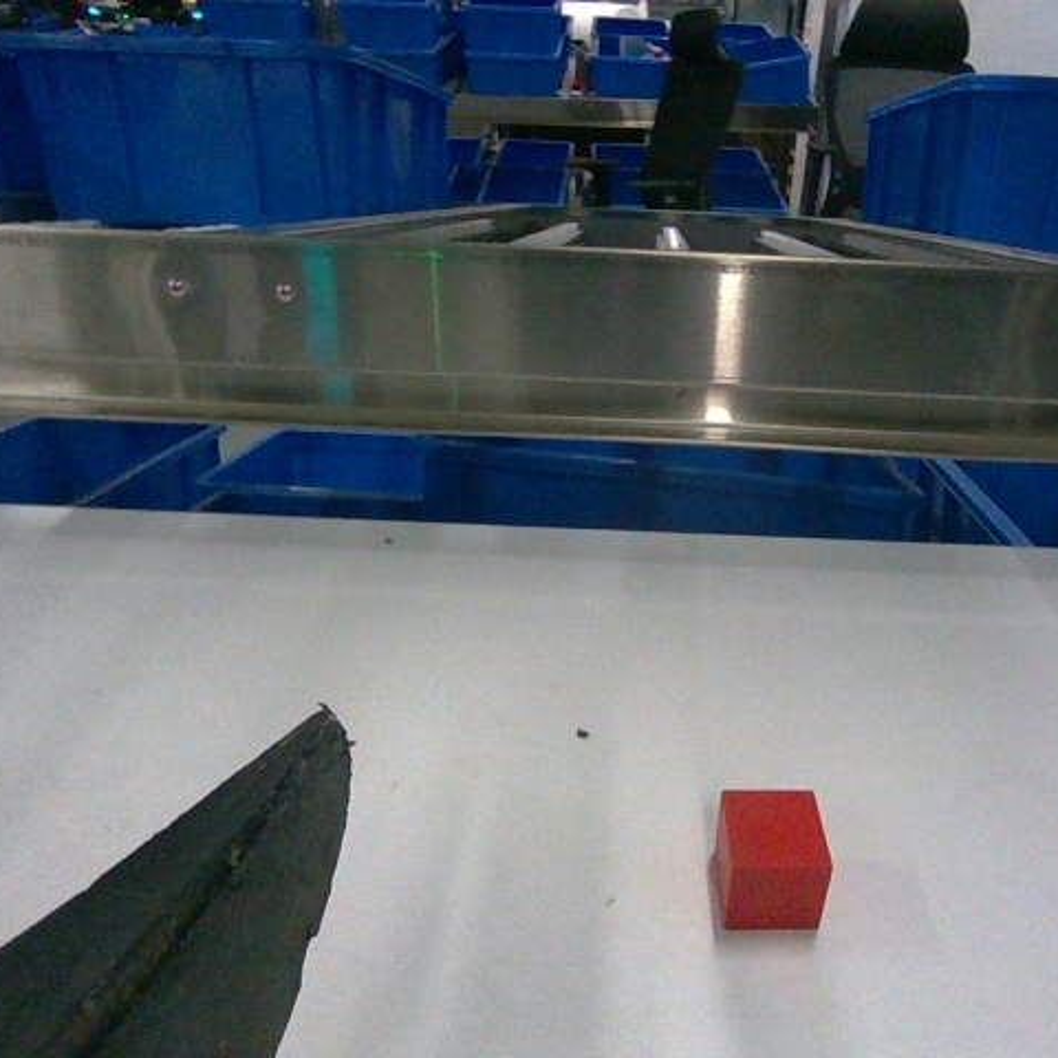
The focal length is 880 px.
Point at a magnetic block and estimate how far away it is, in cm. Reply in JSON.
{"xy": [772, 856], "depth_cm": 30.3}
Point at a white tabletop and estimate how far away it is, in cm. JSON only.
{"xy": [468, 664], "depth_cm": 44.1}
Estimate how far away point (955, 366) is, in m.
0.47
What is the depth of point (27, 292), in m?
0.46
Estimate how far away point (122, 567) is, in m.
0.50
